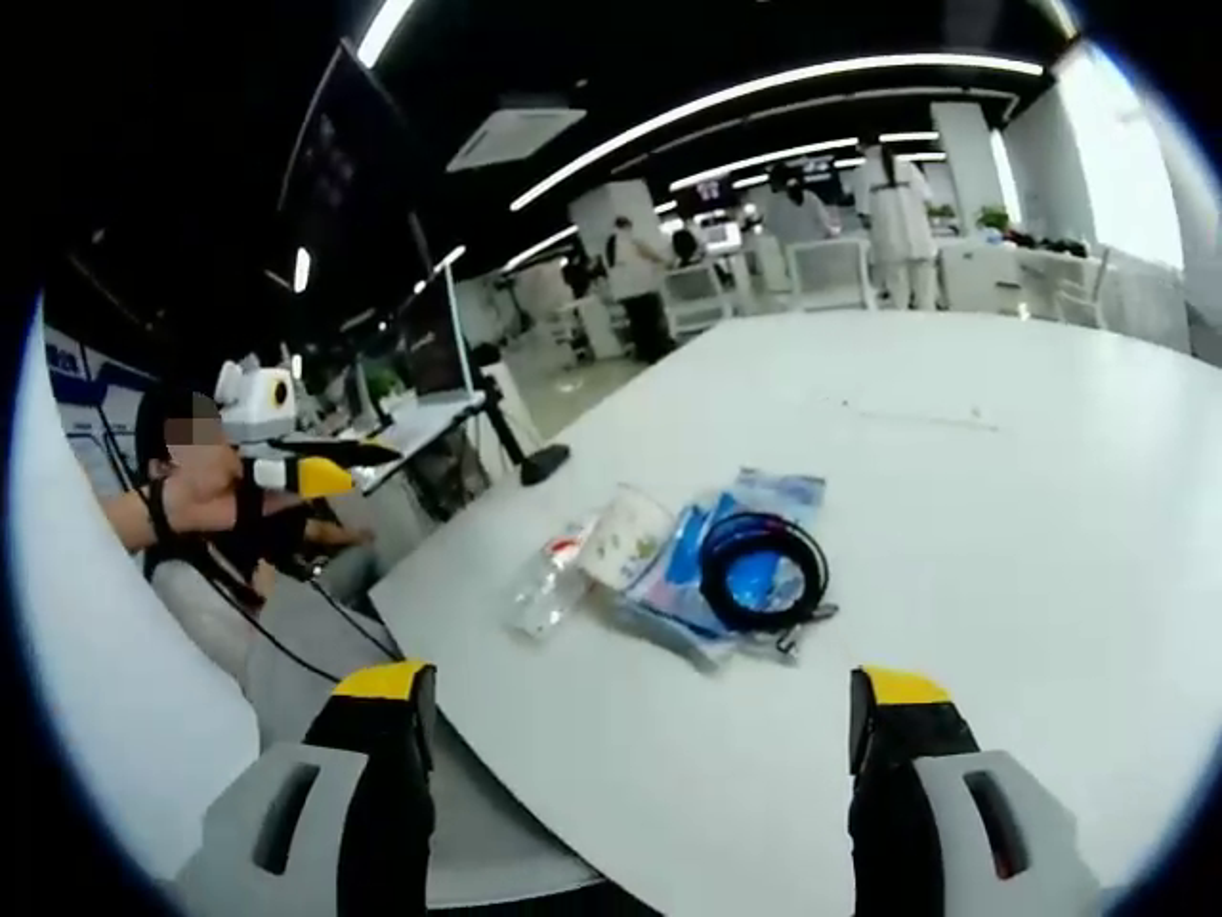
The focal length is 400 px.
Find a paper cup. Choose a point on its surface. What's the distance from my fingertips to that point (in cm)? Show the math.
Where the fingertips would meet: pixel (666, 643), depth ~ 12.8 cm
Paper cup: pixel (634, 526), depth ~ 34.3 cm
Forward = object depth - fingertip depth = 34.3 - 12.8 = 21.5 cm
Right of the fingertips ~ -1.0 cm
Down from the fingertips ~ -1.5 cm
Distance = sqrt(forward**2 + right**2 + down**2) = sqrt(21.5**2 + (-1.0)**2 + (-1.5)**2) = 21.6 cm
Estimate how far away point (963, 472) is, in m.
0.325
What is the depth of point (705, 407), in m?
0.667
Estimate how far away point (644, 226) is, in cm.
406.2
